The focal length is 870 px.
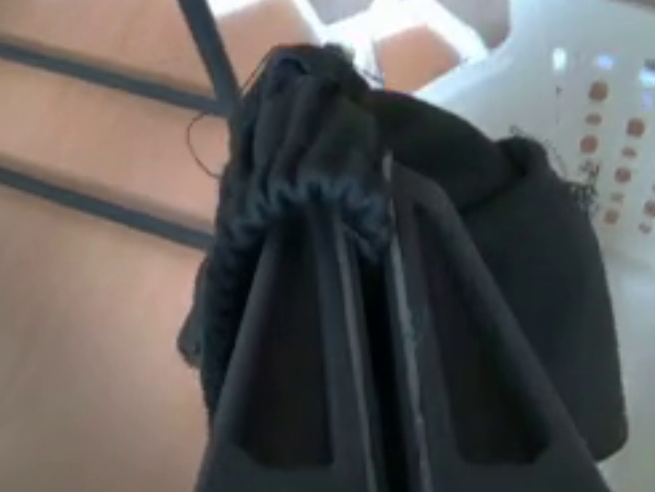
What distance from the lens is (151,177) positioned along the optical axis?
40.67 inches

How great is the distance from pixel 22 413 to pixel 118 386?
106 mm

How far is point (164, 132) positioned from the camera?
106.1 cm

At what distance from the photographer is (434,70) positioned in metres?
1.05

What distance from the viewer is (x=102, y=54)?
44.56 inches

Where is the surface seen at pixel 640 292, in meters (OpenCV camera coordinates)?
(0.301, 0.045, 0.859)

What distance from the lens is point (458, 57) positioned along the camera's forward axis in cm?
106.2

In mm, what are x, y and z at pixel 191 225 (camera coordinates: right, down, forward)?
(-154, -22, 992)

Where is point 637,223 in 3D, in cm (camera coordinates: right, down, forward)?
(28.8, -2.1, 82.6)

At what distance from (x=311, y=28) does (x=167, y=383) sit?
1.585 feet

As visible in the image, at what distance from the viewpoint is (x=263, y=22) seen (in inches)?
44.20

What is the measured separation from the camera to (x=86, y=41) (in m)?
1.15

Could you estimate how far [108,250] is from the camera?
99.5 centimetres

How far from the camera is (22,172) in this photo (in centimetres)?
105.2
